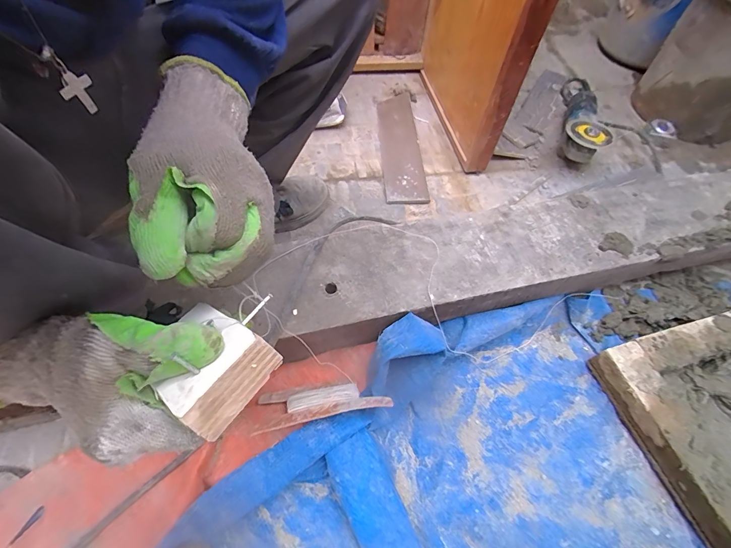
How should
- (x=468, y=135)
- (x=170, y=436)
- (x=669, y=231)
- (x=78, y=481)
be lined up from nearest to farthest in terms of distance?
(x=170, y=436), (x=78, y=481), (x=669, y=231), (x=468, y=135)

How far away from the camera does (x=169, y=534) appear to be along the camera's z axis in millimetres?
375

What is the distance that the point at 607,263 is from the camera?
51.4cm

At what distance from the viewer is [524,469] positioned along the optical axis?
469 mm

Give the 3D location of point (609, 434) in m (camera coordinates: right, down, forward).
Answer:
(0.338, 0.223, 0.492)

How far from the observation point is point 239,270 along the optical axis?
22.6 cm

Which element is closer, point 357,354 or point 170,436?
point 170,436

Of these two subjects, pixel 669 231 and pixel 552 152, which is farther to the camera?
pixel 552 152

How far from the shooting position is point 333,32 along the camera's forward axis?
0.388m

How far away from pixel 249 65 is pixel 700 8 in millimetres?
837

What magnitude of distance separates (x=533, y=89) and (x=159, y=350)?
1076 mm

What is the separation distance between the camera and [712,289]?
1.988 ft

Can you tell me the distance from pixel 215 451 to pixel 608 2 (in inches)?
55.99

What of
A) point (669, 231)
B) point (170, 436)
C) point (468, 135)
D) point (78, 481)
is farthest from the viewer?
point (468, 135)

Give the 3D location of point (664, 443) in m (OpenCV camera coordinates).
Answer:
(0.371, 0.211, 0.442)

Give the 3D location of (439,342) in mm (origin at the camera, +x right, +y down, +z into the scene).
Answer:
(97, 89, 464)

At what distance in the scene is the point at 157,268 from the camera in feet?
0.653

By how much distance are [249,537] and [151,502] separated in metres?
0.122

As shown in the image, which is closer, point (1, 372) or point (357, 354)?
point (1, 372)

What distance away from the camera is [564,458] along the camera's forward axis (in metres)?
0.477

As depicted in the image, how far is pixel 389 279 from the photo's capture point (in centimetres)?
48.8

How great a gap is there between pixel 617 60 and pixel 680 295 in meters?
0.729

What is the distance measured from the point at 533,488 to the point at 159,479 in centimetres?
46.3
